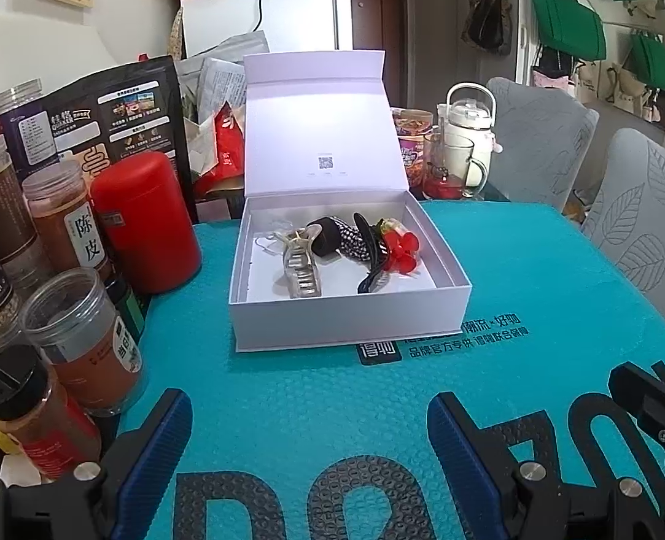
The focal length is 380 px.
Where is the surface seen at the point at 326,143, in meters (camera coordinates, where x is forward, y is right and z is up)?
(0.517, -0.006, 0.180)

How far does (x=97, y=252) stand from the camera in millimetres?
301

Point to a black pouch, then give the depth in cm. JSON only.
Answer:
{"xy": [118, 117], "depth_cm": 39.2}

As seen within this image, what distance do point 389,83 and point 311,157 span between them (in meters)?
3.776

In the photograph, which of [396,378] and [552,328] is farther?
[552,328]

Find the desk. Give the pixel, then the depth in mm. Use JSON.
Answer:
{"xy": [523, 270], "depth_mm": 442}

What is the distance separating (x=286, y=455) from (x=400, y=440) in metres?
0.087

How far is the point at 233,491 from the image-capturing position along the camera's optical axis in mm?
227

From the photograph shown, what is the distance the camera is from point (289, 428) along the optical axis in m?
0.273

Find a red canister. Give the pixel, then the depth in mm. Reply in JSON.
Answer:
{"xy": [145, 221], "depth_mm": 366}

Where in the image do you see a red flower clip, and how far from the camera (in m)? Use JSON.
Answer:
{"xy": [400, 249], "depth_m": 0.435}

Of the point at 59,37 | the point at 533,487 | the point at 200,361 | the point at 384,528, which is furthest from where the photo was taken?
the point at 59,37

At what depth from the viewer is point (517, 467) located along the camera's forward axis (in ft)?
0.233

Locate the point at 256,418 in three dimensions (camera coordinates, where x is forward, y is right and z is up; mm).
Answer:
(281, -60, -118)

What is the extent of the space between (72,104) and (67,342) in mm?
313

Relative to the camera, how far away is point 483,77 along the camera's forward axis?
2190 mm

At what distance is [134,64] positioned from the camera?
1.275ft

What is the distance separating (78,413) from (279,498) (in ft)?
0.554

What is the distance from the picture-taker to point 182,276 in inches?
16.63

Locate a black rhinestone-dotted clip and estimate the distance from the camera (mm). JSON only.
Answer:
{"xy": [348, 240], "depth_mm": 456}

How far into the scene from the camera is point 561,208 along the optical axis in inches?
30.25

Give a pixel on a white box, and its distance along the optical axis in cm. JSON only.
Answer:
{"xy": [345, 316], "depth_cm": 33.1}

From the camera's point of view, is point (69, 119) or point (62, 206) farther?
point (69, 119)
